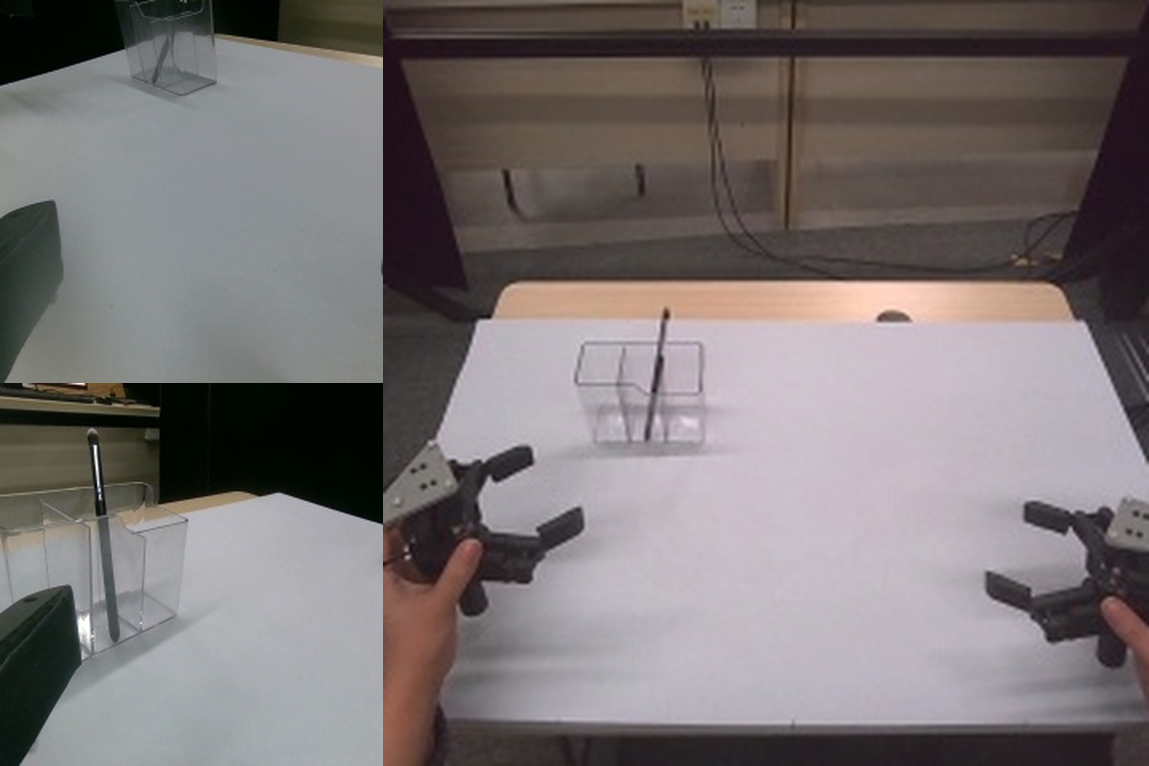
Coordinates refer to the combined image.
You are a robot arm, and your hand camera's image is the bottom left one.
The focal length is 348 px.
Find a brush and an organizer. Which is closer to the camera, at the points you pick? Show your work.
Brush: pixel (101, 533), depth ≈ 20.4 cm
Organizer: pixel (137, 567), depth ≈ 23.7 cm
Comparison: 20.4 < 23.7
Closer to the camera: brush
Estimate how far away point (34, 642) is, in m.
0.07
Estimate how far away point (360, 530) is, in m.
0.58
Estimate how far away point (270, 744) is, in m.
0.20
